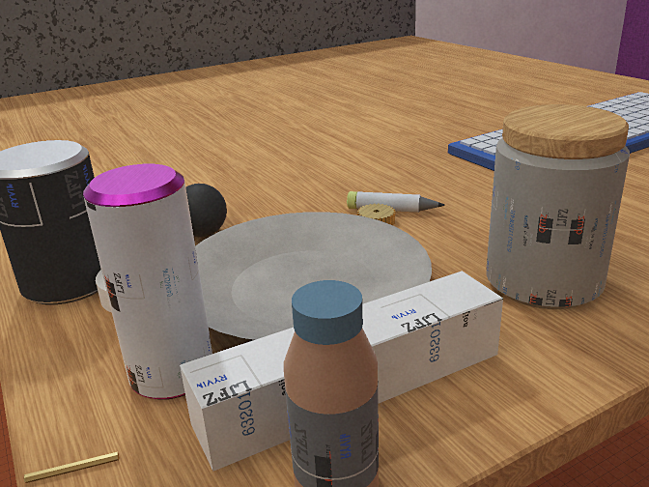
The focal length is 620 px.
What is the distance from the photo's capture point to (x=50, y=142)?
48.1 cm

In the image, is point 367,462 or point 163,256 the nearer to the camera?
point 367,462

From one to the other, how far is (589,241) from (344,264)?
0.19 meters

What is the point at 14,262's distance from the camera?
0.46 meters

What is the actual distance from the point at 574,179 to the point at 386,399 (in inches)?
7.07

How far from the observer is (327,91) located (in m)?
1.04

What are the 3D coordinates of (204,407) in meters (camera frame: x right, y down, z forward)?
(-0.059, 0.080, 0.304)

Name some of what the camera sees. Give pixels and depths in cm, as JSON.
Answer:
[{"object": "marker", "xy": [391, 201], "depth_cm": 59.2}, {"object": "jar", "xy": [555, 204], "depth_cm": 39.9}, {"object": "box", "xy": [399, 336], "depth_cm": 34.8}, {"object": "plate", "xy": [296, 257], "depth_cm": 51.9}]

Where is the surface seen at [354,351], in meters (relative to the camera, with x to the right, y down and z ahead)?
(0.013, 0.045, 0.261)

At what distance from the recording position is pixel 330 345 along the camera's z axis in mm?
257

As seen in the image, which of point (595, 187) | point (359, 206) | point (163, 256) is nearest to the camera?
point (163, 256)

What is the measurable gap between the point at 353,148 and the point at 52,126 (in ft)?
1.56

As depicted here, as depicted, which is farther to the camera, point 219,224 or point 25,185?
point 219,224

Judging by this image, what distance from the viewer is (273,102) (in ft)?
3.25

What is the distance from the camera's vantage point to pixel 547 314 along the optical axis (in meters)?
0.44

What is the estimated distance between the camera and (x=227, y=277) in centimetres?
48.9

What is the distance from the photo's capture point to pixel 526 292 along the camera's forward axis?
43.6 cm

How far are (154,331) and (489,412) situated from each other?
7.66 inches
